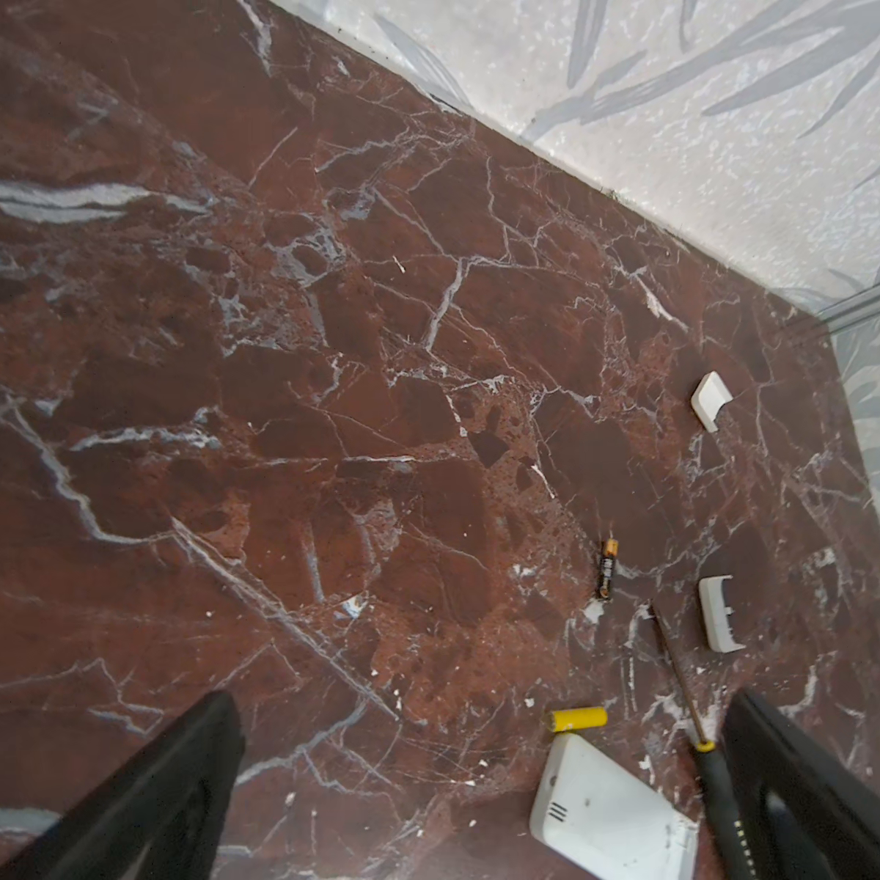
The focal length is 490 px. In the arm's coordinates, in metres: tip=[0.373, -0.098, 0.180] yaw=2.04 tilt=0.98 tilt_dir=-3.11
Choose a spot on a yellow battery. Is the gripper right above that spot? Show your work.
Yellow battery: pixel (570, 719)
Where the gripper would land: (276, 683)
Gap right in the image ≈ 0.173 m
Gap up in the image ≈ -0.024 m
Image right, in the arm's axes = (cos(yaw), sin(yaw)) = (cos(2.04), sin(2.04)) = (-0.452, 0.892)
Image up, in the arm's axes = (-sin(yaw), cos(yaw)) = (-0.892, -0.452)
Move = gap right × image right + gap up × image up = 0.173 × (-0.452, 0.892) + (-0.024) × (-0.892, -0.452) = (-0.057, 0.165) m
Target = tip + move = (0.373, -0.098) + (-0.057, 0.165) = (0.316, 0.067) m
Distance to move = √((-0.057)² + 0.165²) = 0.175 m
Lined up (within 0.02 m)? 0.175 ≥ 0.02, so no
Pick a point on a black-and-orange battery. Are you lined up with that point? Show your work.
Black-and-orange battery: pixel (610, 545)
Where the gripper would land: (276, 683)
Gap right in the image ≈ 0.219 m
Gap up in the image ≈ 0.080 m
Image right, in the arm's axes = (cos(yaw), sin(yaw)) = (cos(2.04), sin(2.04)) = (-0.452, 0.892)
Image up, in the arm's axes = (-sin(yaw), cos(yaw)) = (-0.892, -0.452)
Move = gap right × image right + gap up × image up = 0.219 × (-0.452, 0.892) + 0.080 × (-0.892, -0.452) = (-0.170, 0.159) m
Target = tip + move = (0.373, -0.098) + (-0.170, 0.159) = (0.203, 0.061) m
Distance to move = √((-0.170)² + 0.159²) = 0.233 m
Lined up (within 0.02 m)? 0.233 ≥ 0.02, so no
